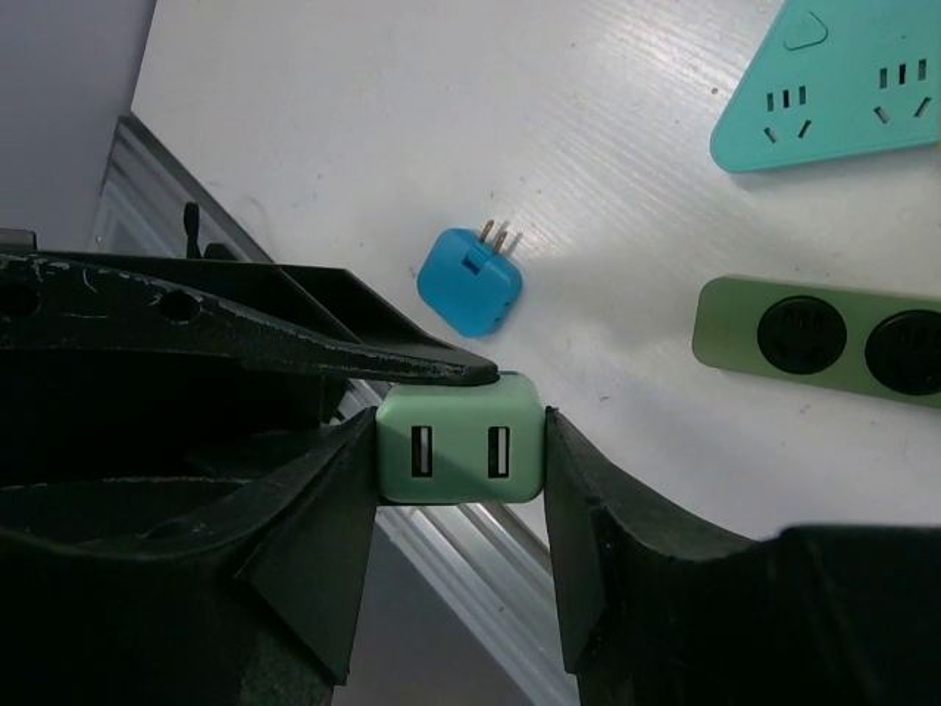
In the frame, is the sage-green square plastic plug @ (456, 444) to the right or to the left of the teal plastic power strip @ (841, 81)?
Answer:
left
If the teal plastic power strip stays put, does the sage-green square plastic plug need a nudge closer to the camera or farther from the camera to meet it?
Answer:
farther
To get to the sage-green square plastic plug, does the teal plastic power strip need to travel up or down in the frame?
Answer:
down
